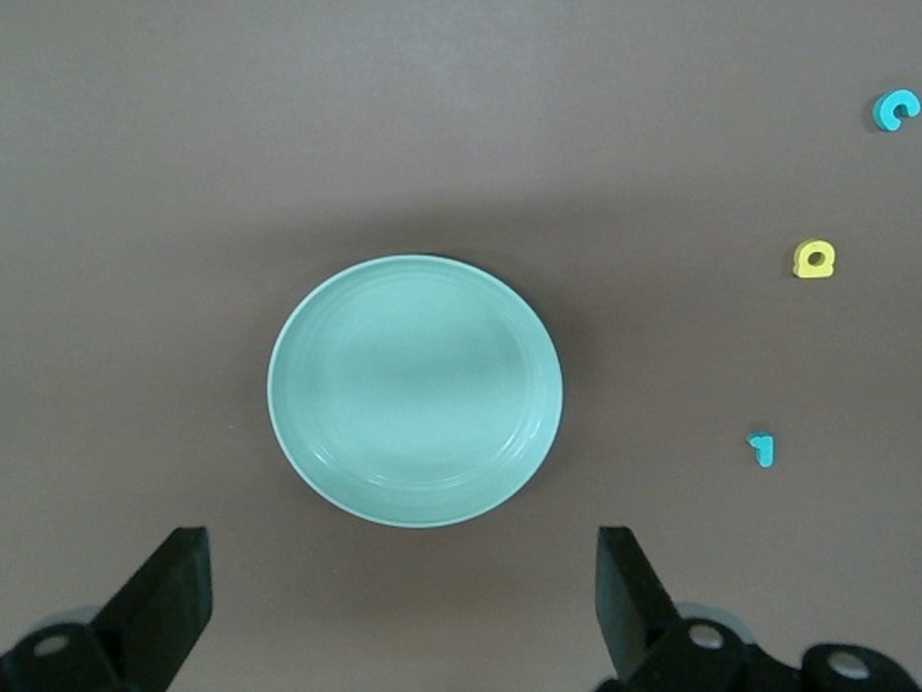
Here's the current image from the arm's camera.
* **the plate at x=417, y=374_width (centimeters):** 19.8
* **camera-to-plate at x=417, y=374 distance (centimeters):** 45.8
